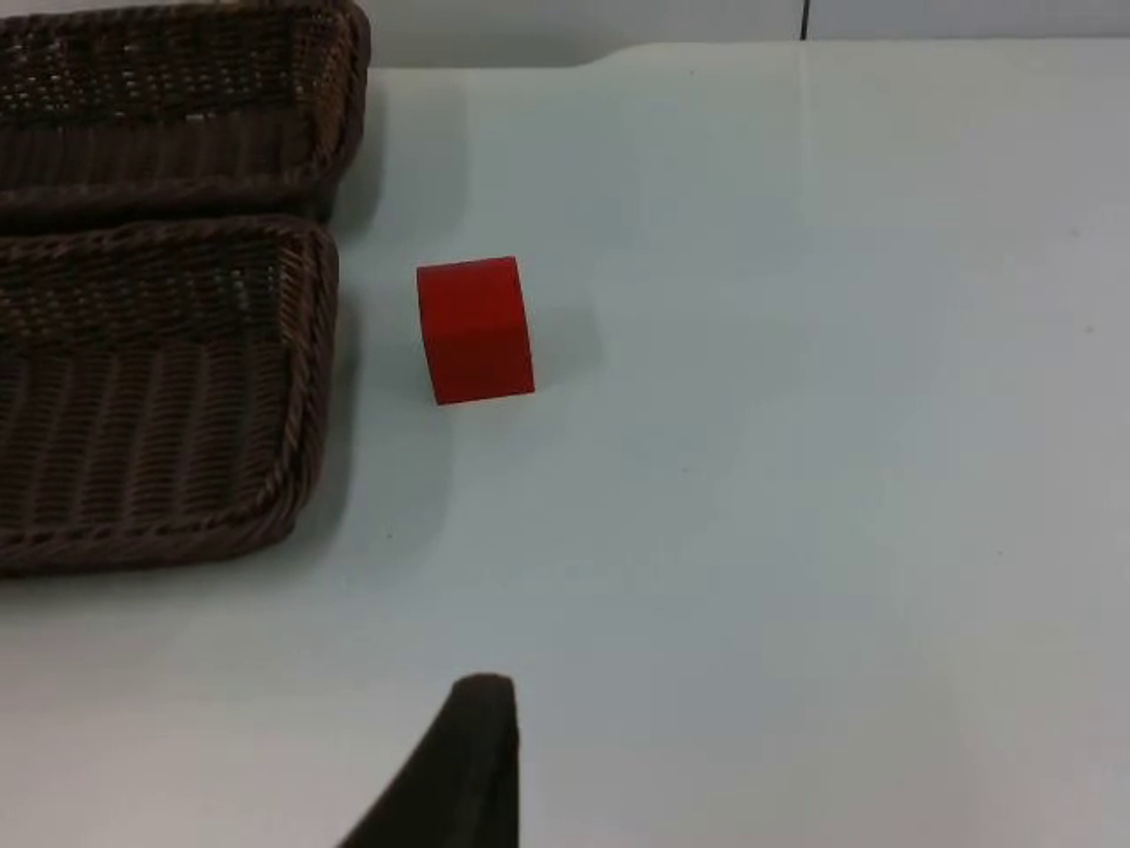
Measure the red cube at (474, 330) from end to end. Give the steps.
True size: about 6.6 cm
Endpoints: (466, 263), (483, 399)
Size in pixels = sqrt((483 - 466)^2 + (399 - 263)^2) = 137 px
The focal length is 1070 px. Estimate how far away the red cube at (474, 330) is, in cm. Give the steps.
Distance from the camera = focal length * true size / size in pixels = 1070 * 6.6 / 137 = 51.5 cm
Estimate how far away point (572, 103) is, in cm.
68.9
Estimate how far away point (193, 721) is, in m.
0.428
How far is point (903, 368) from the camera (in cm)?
52.6
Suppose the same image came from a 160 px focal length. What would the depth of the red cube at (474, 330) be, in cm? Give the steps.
Distance from the camera = focal length * true size / size in pixels = 160 * 6.6 / 137 = 7.7 cm
